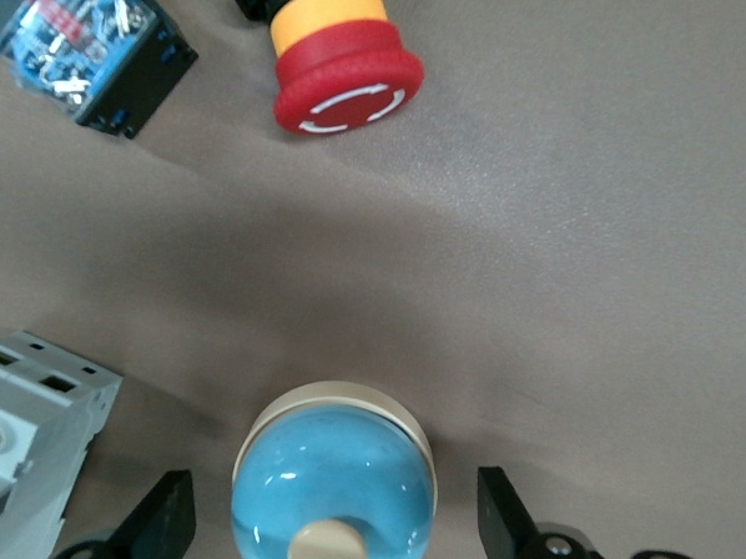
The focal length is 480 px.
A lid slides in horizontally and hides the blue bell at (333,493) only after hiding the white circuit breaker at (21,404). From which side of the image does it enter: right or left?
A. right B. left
B
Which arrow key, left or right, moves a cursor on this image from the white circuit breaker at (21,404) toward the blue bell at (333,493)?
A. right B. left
A
